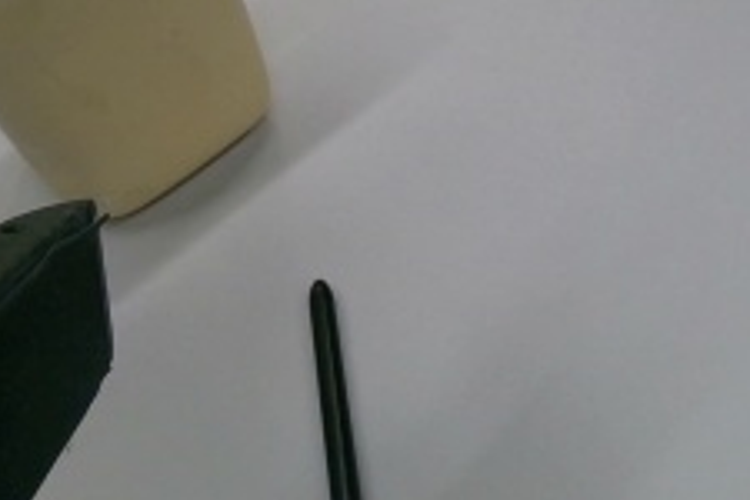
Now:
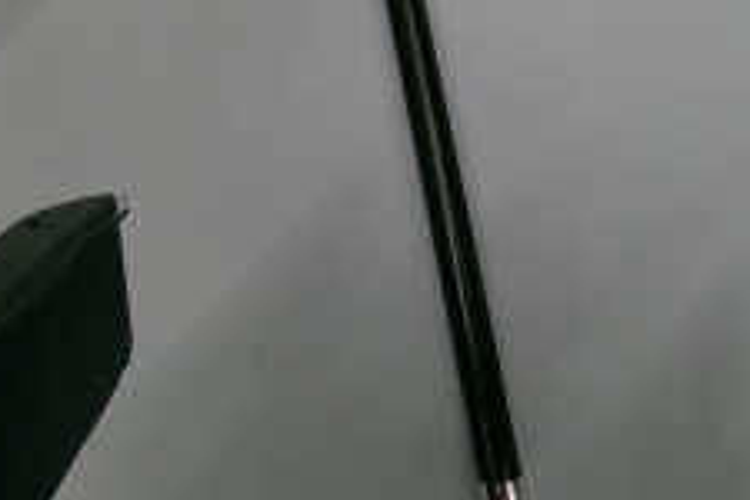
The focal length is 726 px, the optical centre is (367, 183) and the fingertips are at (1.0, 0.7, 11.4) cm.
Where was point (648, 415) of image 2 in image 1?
out of view
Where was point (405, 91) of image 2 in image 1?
[318, 373]
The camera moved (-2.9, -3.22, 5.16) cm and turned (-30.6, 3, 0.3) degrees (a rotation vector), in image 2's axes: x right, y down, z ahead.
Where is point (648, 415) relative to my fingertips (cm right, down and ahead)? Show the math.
Same point in image 1: out of view, so can't triangulate
Estimated depth ≈ 12.2 cm
Right of the camera = (x - centre x) * depth / focal length = (648 - 367) * 12.2 / 726 = 4.7 cm
Down from the camera = (y - centre y) * depth / focal length = (415 - 183) * 12.2 / 726 = 3.9 cm
From the fingertips = (right, down, depth) - fingertips = (4.7, 3.9, 12.2) - (1.0, 0.7, 11.4) = (3.7, 3.2, 0.8) cm
Would closing now pinch that exact spot? no
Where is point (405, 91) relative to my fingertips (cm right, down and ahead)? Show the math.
Same point in image 1: (318, 373)
Lens distortion: small
With the camera's turn undone = (318, 373) rotated by (30.6, -3, -0.3) degrees = (278, -24)
Parallax in x = 278 - 405 = -127 px
Pixels from centre = 278 - 367 = -89 px
Depth = (focal length * move right - pixels from centre * move ahead) / parallax = (726 * (-2.9) - (-89) * 5.16) / (-127) = (-2105.4 - (-459.24)) / (-127) = -1646.16 / (-127) = 13.0 cm
Right of the camera = (x - centre x) * depth / focal length = (405 - 367) * 13.0 / 726 = 0.7 cm
Down from the camera = (y - centre y) * depth / focal length = (91 - 183) * 13.0 / 726 = -1.6 cm
From the fingertips = (right, down, depth) - fingertips = (0.7, -1.6, 13.0) - (1.0, 0.7, 11.4) = (-0.3, -2.3, 1.6) cm
Would closing now pinch that exact spot? no
